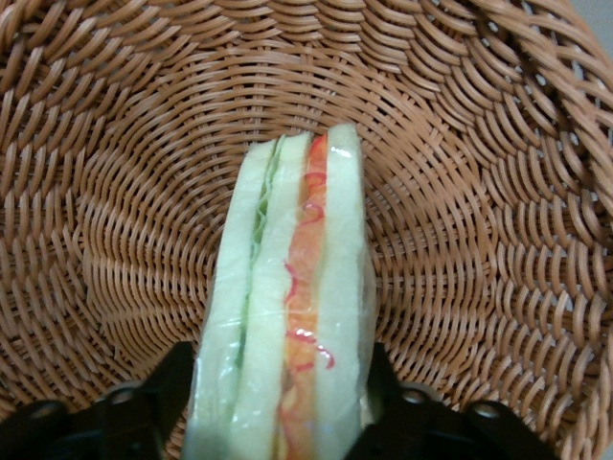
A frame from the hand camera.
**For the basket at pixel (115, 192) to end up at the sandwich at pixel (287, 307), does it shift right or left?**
Right

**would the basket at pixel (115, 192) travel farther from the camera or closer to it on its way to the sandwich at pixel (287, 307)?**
Closer

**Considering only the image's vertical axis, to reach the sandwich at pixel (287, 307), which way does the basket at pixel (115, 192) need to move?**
Down

